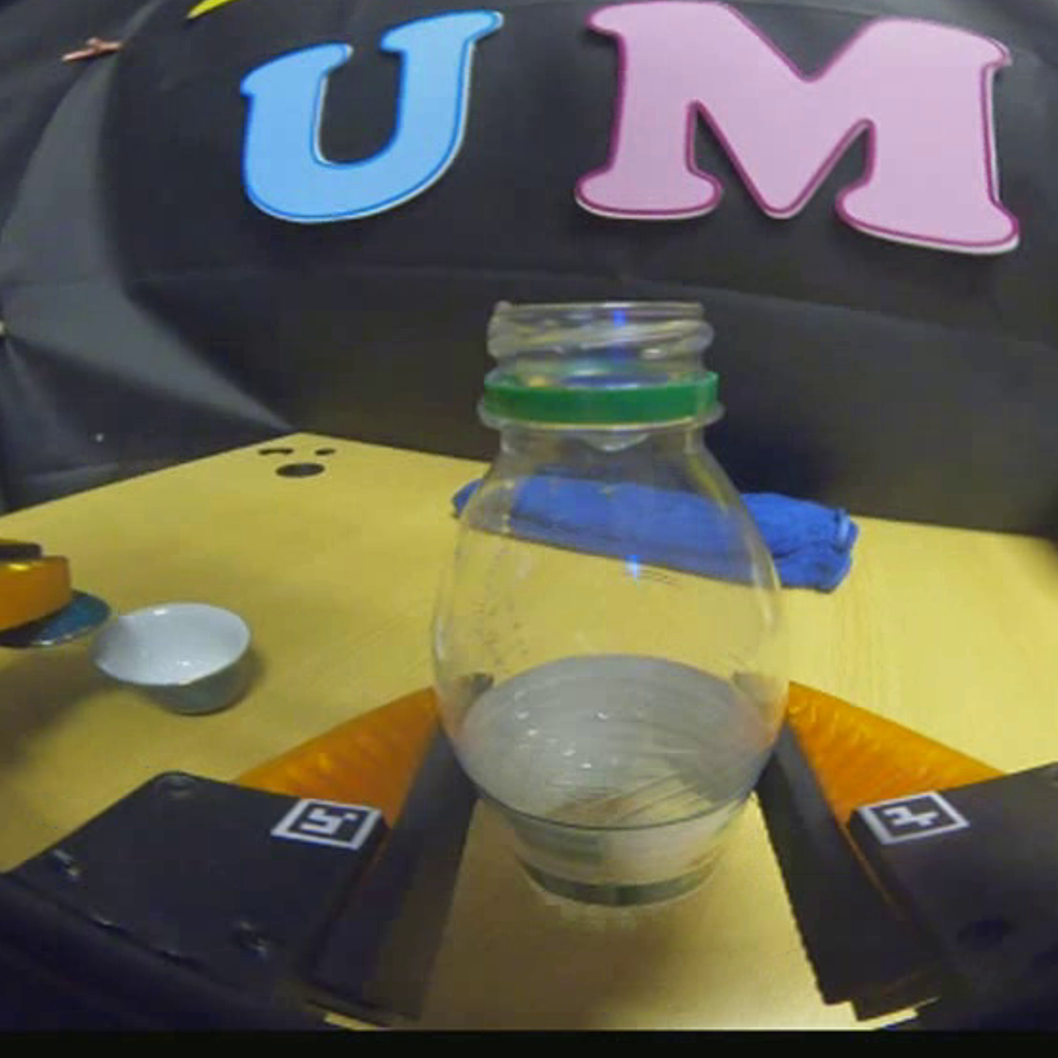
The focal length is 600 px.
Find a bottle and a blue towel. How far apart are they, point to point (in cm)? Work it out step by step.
Bottle: pixel (610, 670), depth ≈ 8.7 cm
Blue towel: pixel (652, 521), depth ≈ 8.8 cm
Offset in the image plane ≈ 2.7 cm
Depth offset = 8.8 - 8.7 = 0.1 cm
Distance = √(offset in the image plane² + depth offset²) = √(2.7² + 0.1²) = 2.7 cm
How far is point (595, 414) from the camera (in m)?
0.084
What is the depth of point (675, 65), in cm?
38.5
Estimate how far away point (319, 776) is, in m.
0.088
